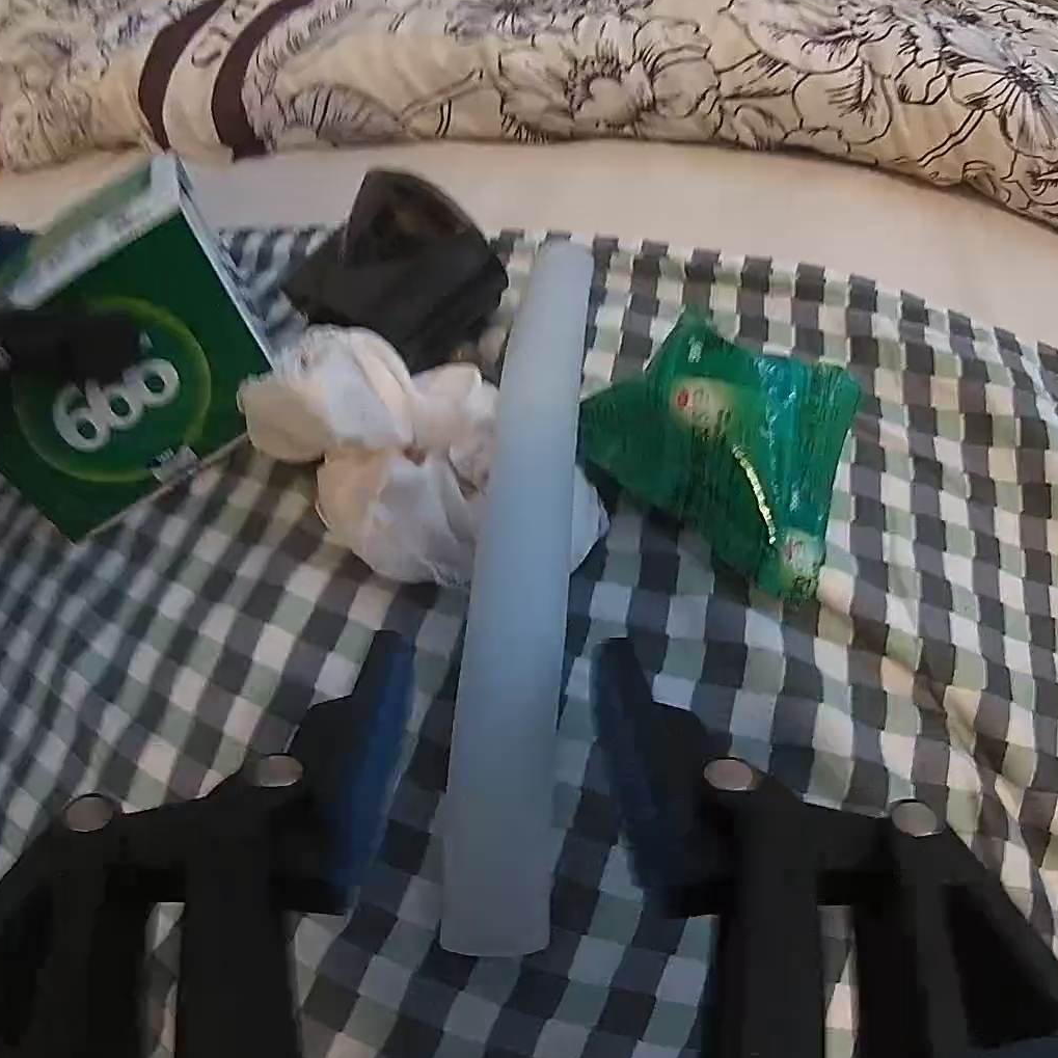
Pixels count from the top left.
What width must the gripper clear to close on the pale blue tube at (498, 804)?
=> Roughly 19 millimeters.
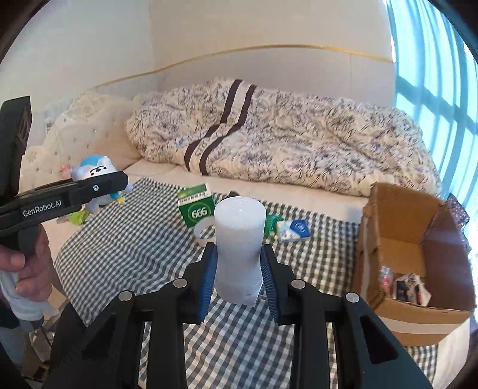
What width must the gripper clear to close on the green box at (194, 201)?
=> Roughly 90 millimeters.
